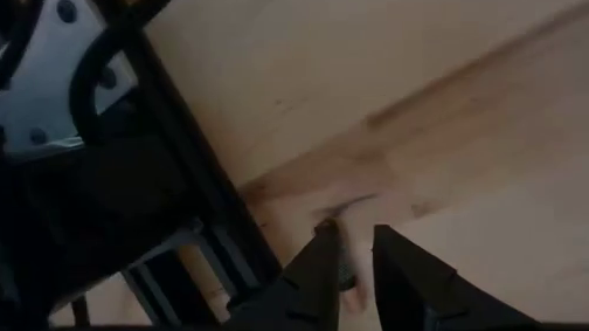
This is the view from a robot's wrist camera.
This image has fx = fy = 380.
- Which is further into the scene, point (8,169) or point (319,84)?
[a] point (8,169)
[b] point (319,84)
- b
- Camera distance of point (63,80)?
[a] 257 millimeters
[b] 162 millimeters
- b
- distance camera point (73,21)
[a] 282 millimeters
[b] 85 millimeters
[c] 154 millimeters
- c
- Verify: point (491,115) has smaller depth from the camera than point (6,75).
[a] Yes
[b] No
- a
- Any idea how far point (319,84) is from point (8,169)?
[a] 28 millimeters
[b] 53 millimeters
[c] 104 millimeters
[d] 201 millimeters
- c
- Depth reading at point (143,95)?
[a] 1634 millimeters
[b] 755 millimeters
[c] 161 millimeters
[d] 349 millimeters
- c
